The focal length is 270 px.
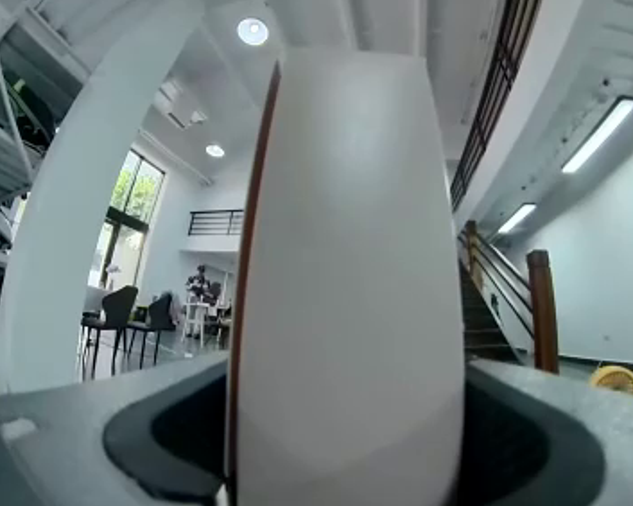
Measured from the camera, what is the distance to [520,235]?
14.880 ft

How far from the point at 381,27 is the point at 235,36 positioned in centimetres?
325.4

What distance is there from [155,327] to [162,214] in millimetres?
6107

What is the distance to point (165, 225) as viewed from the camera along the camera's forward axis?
7.917 metres

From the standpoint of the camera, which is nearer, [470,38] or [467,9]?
[467,9]

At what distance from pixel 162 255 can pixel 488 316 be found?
8410 mm

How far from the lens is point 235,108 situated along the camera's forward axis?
6906mm

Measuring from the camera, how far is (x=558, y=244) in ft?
10.643

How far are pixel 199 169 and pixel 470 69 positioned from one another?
8.490m

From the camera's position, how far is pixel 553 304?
1811 mm

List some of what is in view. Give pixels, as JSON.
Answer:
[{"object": "folder", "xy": [348, 296]}]

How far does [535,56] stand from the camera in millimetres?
1425

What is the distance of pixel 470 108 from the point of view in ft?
19.884

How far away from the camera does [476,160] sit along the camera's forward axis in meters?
3.855

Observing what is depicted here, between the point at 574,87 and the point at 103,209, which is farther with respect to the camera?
the point at 574,87

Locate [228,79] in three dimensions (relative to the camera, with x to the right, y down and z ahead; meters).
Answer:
(-2.300, -4.265, 5.870)

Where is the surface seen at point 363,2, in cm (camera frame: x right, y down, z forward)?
(84.8, -508.1, 411.0)

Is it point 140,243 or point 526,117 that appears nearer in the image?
point 526,117
